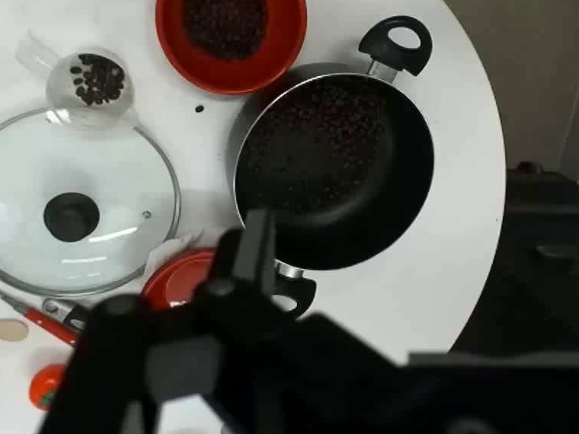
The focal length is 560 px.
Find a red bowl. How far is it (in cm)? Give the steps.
Pixel: (236, 77)
Edges: (155, 16), (305, 16)
Size in pixels = 305 - 155 = 150 px
Real size ≈ 16.5 cm
Distance = focal length · real size / size in pixels = 560 · 16.5 / 150 = 61.6 cm
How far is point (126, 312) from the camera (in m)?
0.10
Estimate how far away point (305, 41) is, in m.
0.70
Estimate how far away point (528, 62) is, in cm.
172.5
